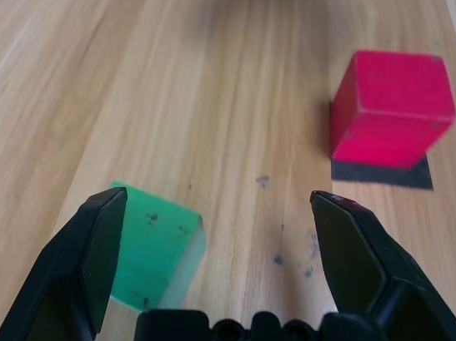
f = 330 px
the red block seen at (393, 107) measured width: 57mm
